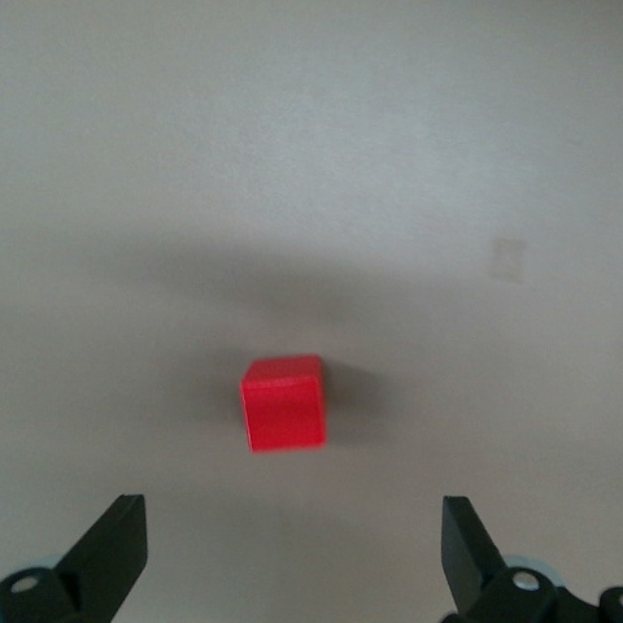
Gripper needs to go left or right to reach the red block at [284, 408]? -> Left.
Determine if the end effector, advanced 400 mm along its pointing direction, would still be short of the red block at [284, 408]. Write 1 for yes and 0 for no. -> 0
